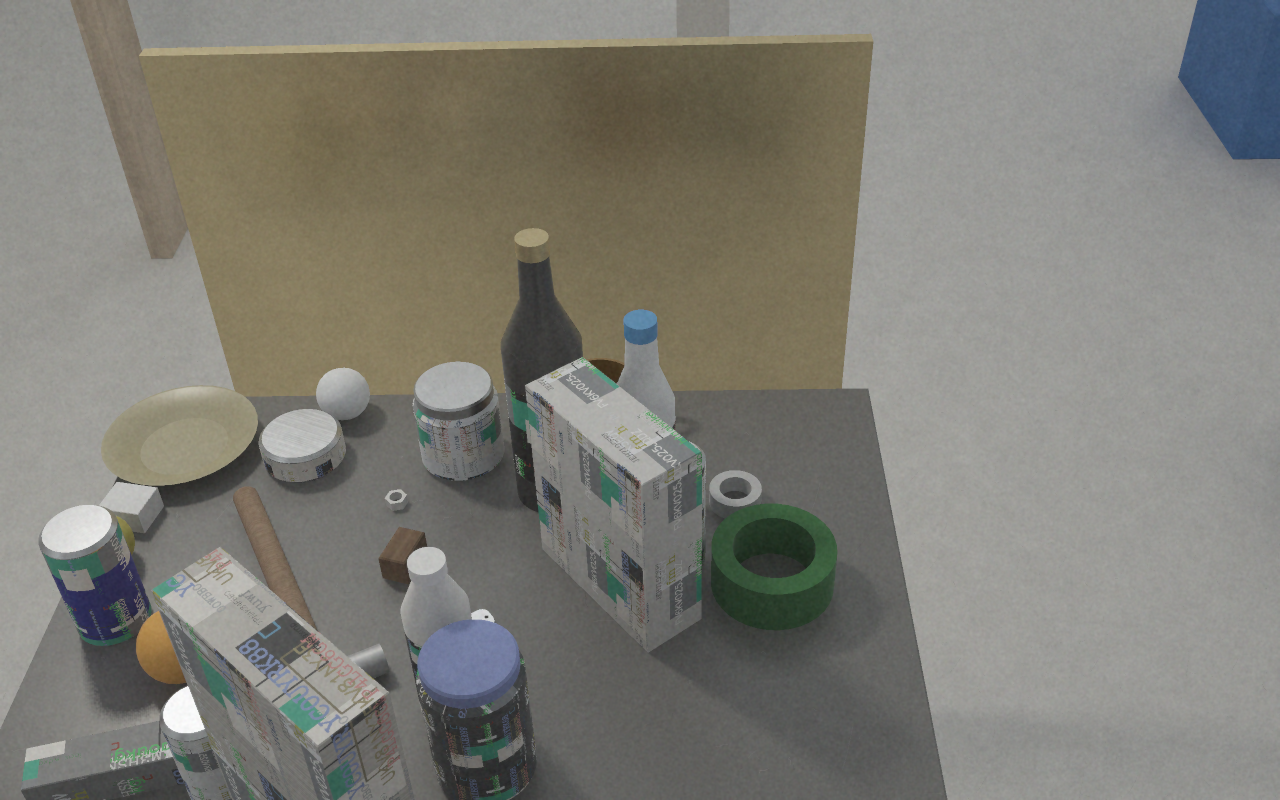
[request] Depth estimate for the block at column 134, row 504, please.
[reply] 130.4 cm
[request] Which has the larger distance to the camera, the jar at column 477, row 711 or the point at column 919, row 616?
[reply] The point at column 919, row 616
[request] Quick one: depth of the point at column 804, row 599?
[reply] 117.4 cm
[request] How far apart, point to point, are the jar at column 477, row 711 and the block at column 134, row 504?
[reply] 51.4 cm
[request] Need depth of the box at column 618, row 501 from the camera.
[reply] 109.4 cm
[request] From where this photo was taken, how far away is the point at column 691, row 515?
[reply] 111.1 cm
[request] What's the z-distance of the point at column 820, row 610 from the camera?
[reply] 120.1 cm
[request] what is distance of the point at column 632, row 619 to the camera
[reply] 117.3 cm
